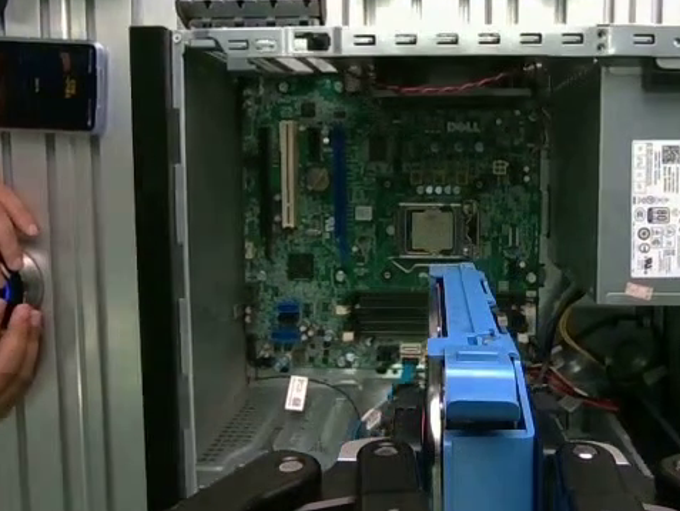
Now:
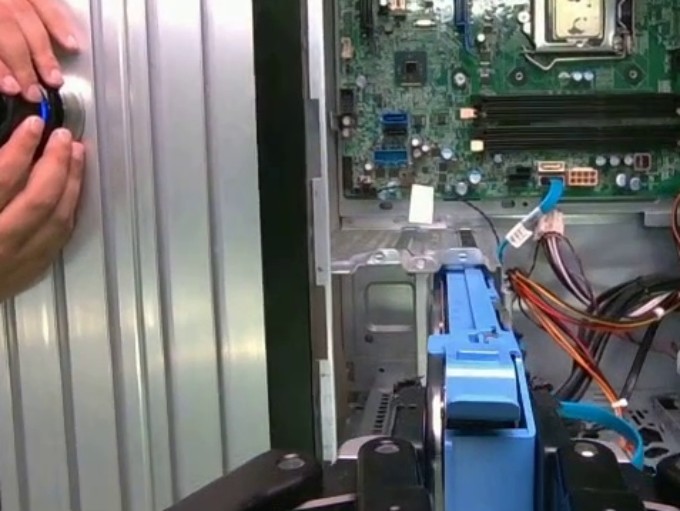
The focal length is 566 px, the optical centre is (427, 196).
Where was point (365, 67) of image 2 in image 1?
[265, 265]
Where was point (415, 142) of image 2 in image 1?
[303, 327]
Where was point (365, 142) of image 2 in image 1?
[265, 322]
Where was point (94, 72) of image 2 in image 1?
[51, 255]
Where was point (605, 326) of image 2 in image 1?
hidden
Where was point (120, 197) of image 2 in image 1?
[72, 354]
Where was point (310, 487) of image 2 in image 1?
on the gripper
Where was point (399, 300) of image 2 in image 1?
[295, 442]
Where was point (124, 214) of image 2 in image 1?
[75, 367]
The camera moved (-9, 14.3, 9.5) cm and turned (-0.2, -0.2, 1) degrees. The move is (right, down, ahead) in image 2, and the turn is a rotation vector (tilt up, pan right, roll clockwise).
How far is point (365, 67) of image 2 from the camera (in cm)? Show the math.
In image 1: (265, 265)
Lens distortion: small
Without the rotation = (265, 265) rotated by (0.2, 0.2, -1) degrees = (268, 266)
Shift in y = 266 − 67 = 199 px
Pixels from centre = 266 − 196 = 70 px
Depth = (focal length × move down − pixels from centre × move ahead) / shift = (566 × 14.3 − 70 × 9.5) / 199 = (8093.8 − 665) / 199 = 7428.8 / 199 = 37.3 cm
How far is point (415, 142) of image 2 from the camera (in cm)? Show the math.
In image 1: (303, 327)
Lens distortion: small
Without the rotation = (303, 327) rotated by (0.2, 0.2, -1) degrees = (307, 327)
Shift in y = 327 − 142 = 185 px
Pixels from centre = 327 − 196 = 131 px
Depth = (focal length × move down − pixels from centre × move ahead) / shift = (566 × 14.3 − 131 × 9.5) / 185 = (8093.8 − 1244.5) / 185 = 6849.3 / 185 = 37.0 cm
